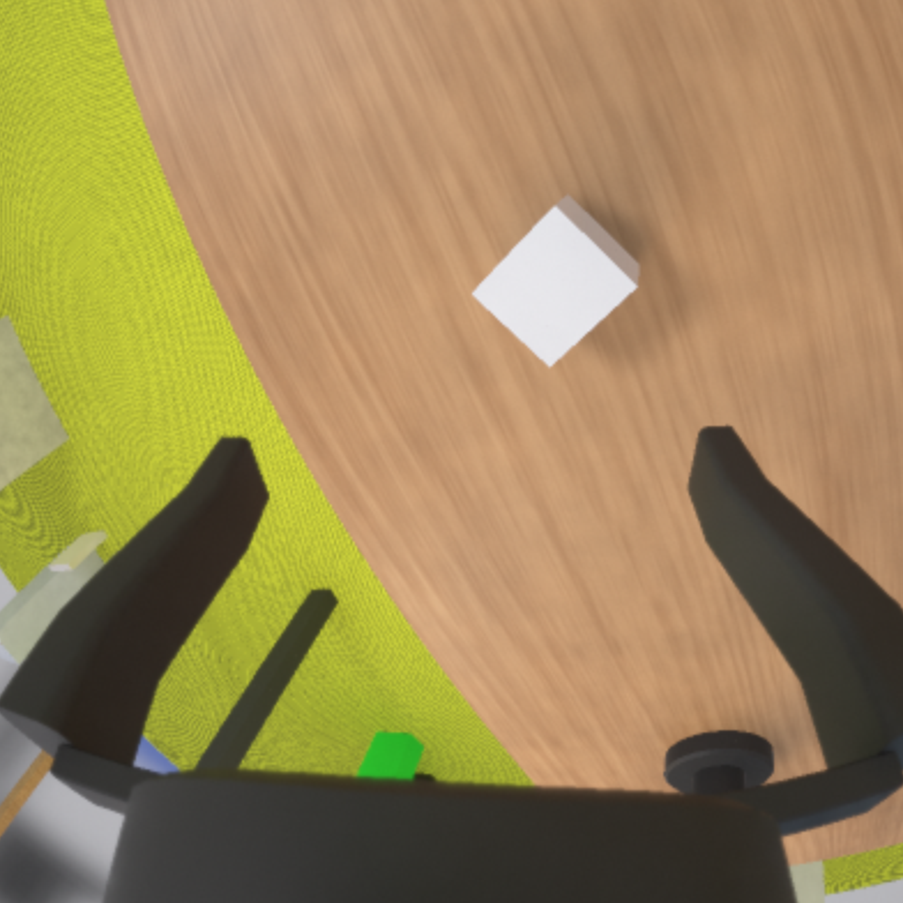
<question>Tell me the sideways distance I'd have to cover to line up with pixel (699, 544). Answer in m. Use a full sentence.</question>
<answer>The sideways correction needed to align the end effector with pixel (699, 544) is 0.109 m to the right.</answer>
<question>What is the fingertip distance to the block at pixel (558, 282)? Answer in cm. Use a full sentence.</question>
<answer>The gap from the gripper tips to the block at pixel (558, 282) is around 11.8 cm.</answer>
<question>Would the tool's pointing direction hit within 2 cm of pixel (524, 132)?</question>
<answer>no</answer>
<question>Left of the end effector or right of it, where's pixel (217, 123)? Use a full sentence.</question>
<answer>Aligning the TCP with pixel (217, 123) requires a shift to the left.</answer>
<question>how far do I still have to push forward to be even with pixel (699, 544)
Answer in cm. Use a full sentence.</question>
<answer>The forward distance from the fingertips along the approach axis to pixel (699, 544) is 11.2 cm.</answer>
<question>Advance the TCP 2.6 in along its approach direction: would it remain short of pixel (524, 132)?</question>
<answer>yes</answer>
